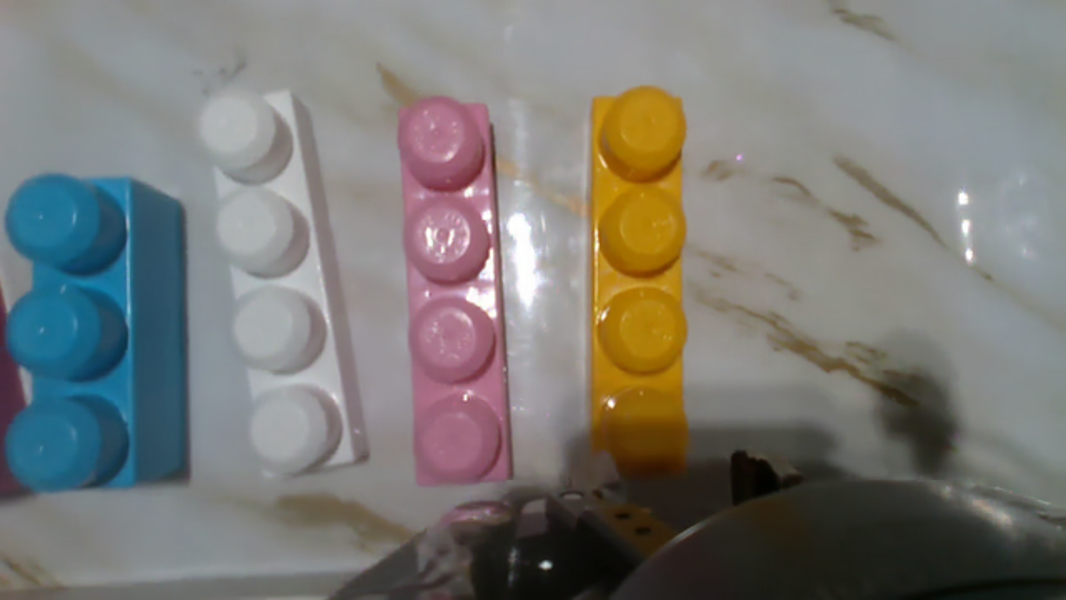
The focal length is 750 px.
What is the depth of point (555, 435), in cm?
27.4
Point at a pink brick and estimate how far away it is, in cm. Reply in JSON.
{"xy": [445, 130], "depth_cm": 24.1}
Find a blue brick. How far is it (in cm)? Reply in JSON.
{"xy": [97, 434], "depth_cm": 22.0}
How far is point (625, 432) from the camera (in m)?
0.237
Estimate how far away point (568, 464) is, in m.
0.273
